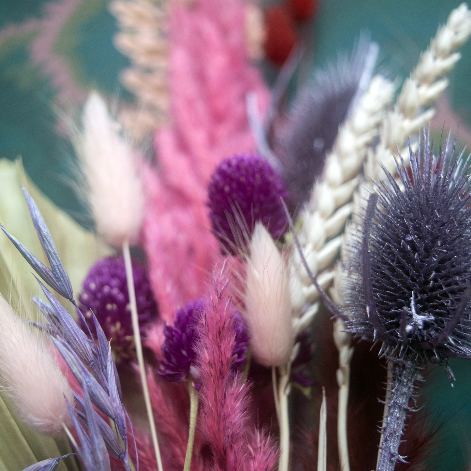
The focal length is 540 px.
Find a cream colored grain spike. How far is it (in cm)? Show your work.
Location: (337, 192)
Edges: (294, 313), (379, 75)
Size in pixels = √((379 - 294)² + (313 - 75)²) = 253 px
True size ≈ 5.4 cm
Distance from the camera = focal length × true size / size in pixels = 540 × 5.4 / 253 = 11.5 cm
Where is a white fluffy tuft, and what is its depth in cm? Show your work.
Location: (109, 175)
Edges: (91, 93), (122, 244)
Size in pixels = √((122 - 91)² + (244 - 93)²) = 154 px
True size ≈ 3.5 cm
Distance from the camera = focal length × true size / size in pixels = 540 × 3.5 / 154 = 12.3 cm
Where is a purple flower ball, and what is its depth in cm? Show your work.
Location: (117, 303)
Edges: (109, 257), (125, 360)
Size in pixels = √((125 - 109)² + (360 - 257)²) = 104 px
True size ≈ 2.3 cm
Distance from the camera = focal length × true size / size in pixels = 540 × 2.3 / 104 = 11.9 cm
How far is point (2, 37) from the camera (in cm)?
15.4
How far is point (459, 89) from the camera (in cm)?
13.5
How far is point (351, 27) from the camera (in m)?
0.163
